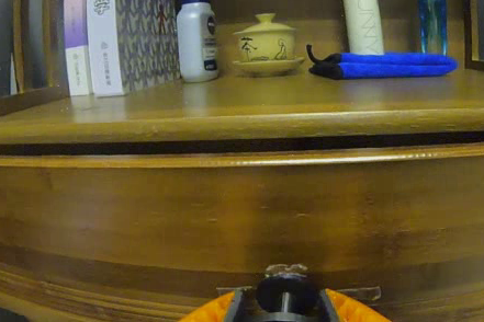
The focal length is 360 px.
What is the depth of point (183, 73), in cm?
38.1
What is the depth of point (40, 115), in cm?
24.2
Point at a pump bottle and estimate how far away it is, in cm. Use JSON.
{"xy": [360, 6], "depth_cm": 39.5}
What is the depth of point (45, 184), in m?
0.15
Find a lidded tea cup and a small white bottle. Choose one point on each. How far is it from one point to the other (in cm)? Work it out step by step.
Lidded tea cup: pixel (267, 43), depth ≈ 37.8 cm
Small white bottle: pixel (197, 33), depth ≈ 36.4 cm
Gap in the image plane ≈ 7.6 cm
Depth gap = 37.8 - 36.4 = 1.4 cm
Straight-line distance = sqrt(gap in the image plane^2 + depth gap^2) = sqrt(7.6^2 + 1.4^2) = 7.7 cm
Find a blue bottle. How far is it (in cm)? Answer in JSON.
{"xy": [432, 15], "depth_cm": 38.3}
